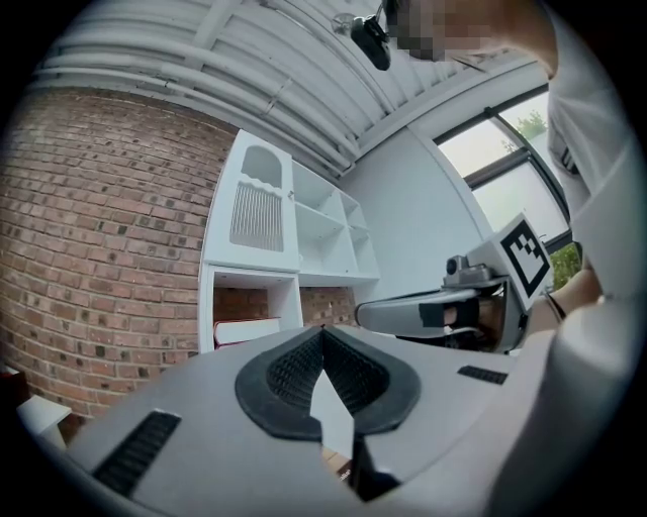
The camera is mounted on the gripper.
Prompt: Please compute the straight-line distance between the surface at (270, 225) and the surface at (394, 247).
Options: 35.5 in | 10.6 in | 19.4 in
Response: 35.5 in

Prompt: farther from camera: the surface at (284, 228) or the surface at (347, 300)?
Options: the surface at (284, 228) | the surface at (347, 300)
Response: the surface at (347, 300)

Prompt: What's the depth to the surface at (236, 239)?
Options: 4.3 in | 15.7 in | 8.2 in
Response: 15.7 in

Prompt: I want to know how far the surface at (356, 243) is from the surface at (284, 228).
Options: 28.8 in | 44.5 in | 68.9 in
Response: 28.8 in

Prompt: Quick one: depth of the surface at (270, 160)?
Options: 5.3 in | 24.5 in | 11.4 in
Response: 24.5 in

Prompt: In this picture, how far from the camera is the surface at (356, 243)?
Options: 45.2 in | 9.2 in | 15.7 in | 26.6 in
Response: 45.2 in

Prompt: Is the surface at (394, 247) nearer to the camera than the surface at (270, 225), or the other way round?
Options: the surface at (394, 247) | the surface at (270, 225)
Response: the surface at (270, 225)

